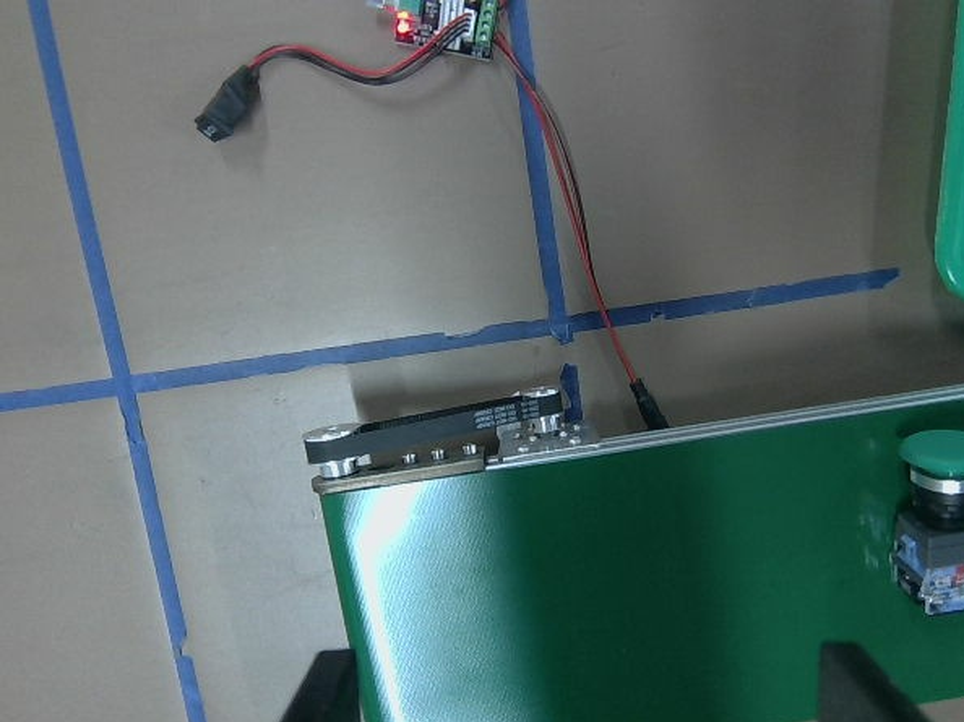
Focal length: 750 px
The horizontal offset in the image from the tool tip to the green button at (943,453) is 172 millimeters to the right.
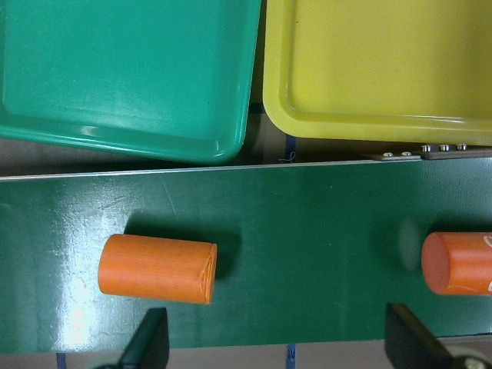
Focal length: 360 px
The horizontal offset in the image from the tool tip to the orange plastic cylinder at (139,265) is 90 millimeters to the left.
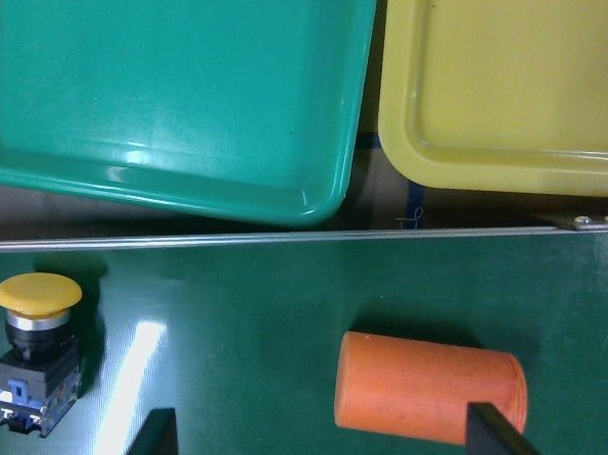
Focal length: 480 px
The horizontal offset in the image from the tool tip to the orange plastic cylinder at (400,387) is 42 millimeters to the right.
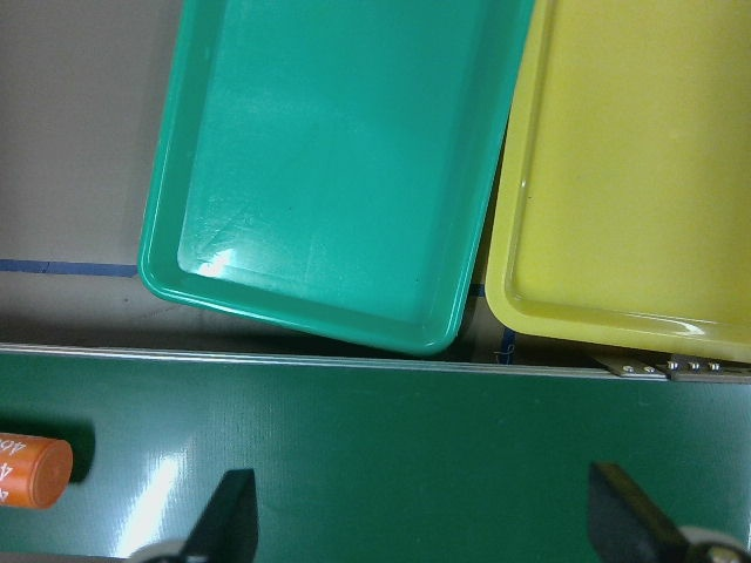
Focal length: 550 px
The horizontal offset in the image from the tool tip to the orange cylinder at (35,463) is 230 millimeters to the left.
